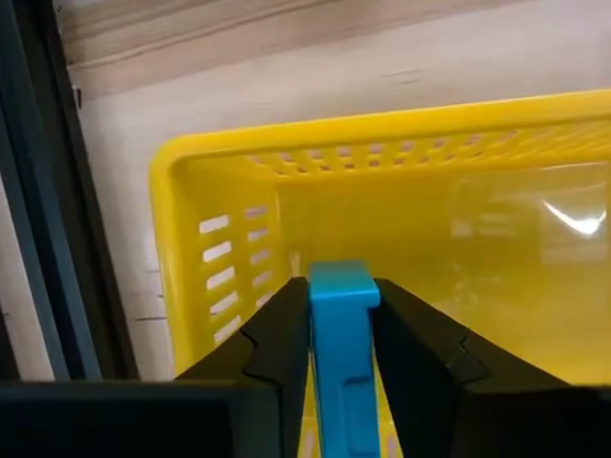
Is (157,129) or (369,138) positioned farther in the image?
(157,129)

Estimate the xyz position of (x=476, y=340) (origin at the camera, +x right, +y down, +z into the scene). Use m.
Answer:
(0.030, 0.019, 0.072)

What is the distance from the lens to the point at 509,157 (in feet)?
0.404

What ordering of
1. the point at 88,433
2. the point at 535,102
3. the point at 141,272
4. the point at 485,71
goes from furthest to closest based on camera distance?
the point at 141,272
the point at 485,71
the point at 535,102
the point at 88,433

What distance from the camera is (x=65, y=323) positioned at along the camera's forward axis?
14.1 cm

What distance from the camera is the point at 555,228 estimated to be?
0.420 ft

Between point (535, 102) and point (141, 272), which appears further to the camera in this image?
point (141, 272)

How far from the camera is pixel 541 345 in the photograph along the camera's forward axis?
134 mm

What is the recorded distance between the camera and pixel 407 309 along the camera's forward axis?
0.279ft

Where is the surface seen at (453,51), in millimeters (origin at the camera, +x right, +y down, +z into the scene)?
(45, -54, 126)

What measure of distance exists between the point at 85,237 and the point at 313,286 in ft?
0.304

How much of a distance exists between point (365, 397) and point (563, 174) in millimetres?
91

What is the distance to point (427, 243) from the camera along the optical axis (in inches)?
5.30

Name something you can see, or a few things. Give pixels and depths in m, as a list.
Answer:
- bright yellow perforated tray (425, 229): 0.134 m
- teal stick (344, 344): 0.093 m

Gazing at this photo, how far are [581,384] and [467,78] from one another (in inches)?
4.11

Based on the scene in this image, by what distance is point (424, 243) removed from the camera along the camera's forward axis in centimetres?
13.5

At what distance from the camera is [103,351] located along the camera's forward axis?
0.143 metres

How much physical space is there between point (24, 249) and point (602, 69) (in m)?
0.191
